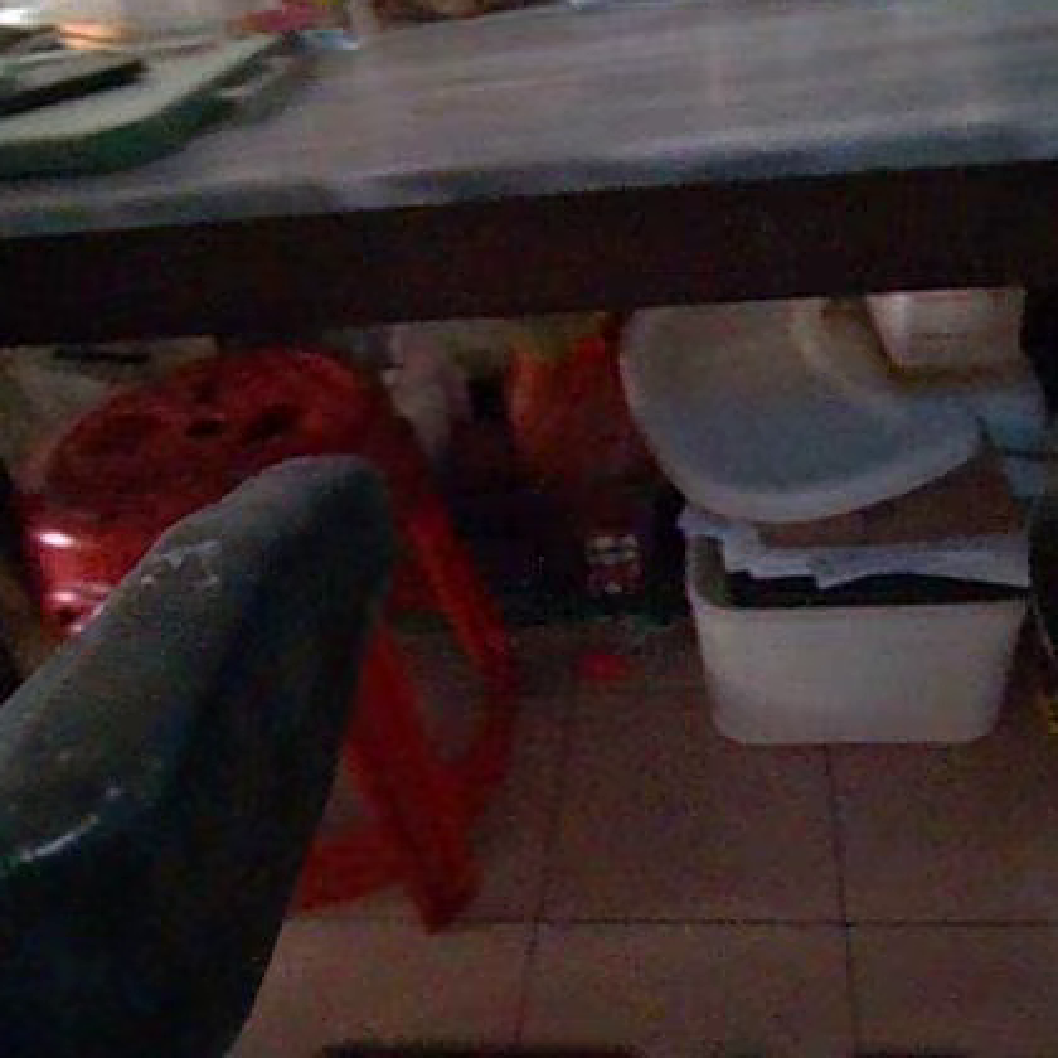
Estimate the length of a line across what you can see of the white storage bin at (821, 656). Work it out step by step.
True span ≈ 29.4 cm
Edge pixels: (697, 636), (1003, 687)
Apparent span = √((1003 − 697)² + (687 − 636)²) = 310 px
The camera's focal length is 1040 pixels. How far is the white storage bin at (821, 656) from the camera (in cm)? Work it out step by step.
Distance from the camera = focal length × true span ÷ apparent span = 1040 × 29.4 ÷ 310 = 98.6 cm
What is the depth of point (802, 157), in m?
0.48
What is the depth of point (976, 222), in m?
0.51
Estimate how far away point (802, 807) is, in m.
0.98
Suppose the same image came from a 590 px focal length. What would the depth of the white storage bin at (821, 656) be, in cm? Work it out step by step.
Distance from the camera = focal length × true span ÷ apparent span = 590 × 29.4 ÷ 310 = 56.0 cm
